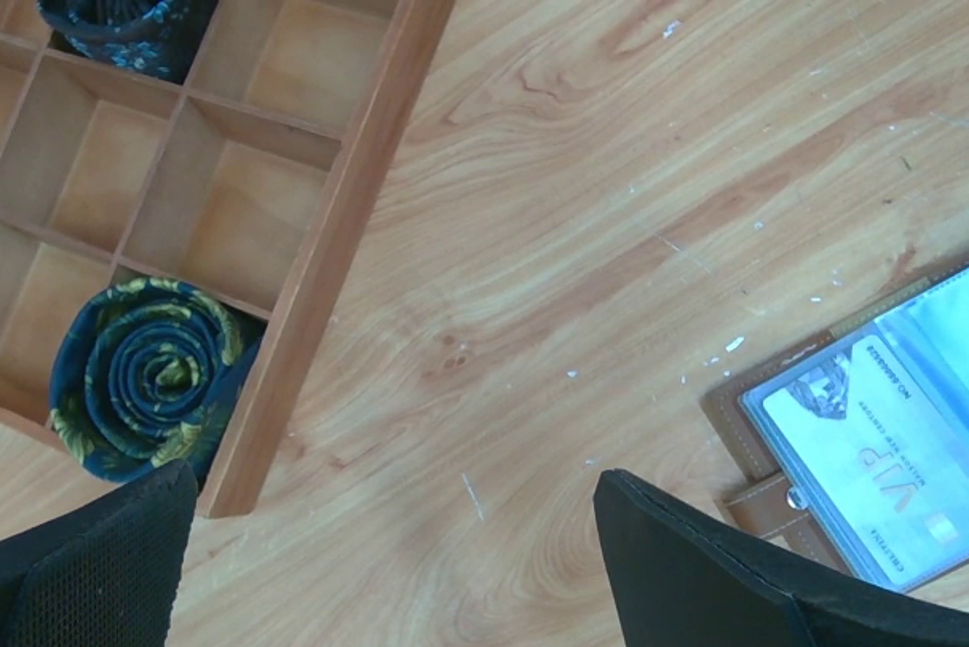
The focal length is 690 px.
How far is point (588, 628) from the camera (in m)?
0.30
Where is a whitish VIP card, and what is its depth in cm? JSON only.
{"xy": [867, 435], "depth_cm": 27.1}
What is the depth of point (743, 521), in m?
0.28
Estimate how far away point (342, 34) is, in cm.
35.0
